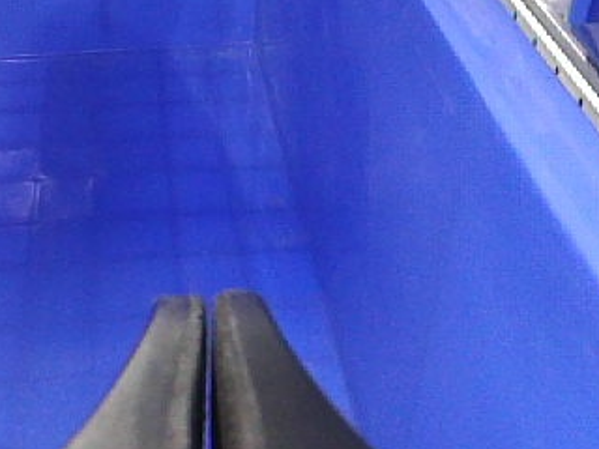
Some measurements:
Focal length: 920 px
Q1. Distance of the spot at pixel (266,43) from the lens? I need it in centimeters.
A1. Depth: 49.2 centimeters.

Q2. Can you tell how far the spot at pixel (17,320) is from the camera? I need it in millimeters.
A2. Close to 366 millimeters.

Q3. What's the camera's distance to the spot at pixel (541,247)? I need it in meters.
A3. Roughly 0.182 meters from the viewpoint.

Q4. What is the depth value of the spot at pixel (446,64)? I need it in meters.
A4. It's 0.225 meters away.

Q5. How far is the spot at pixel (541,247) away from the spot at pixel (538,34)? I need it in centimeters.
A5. approx 43.1 centimeters

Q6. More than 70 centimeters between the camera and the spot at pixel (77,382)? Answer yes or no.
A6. no

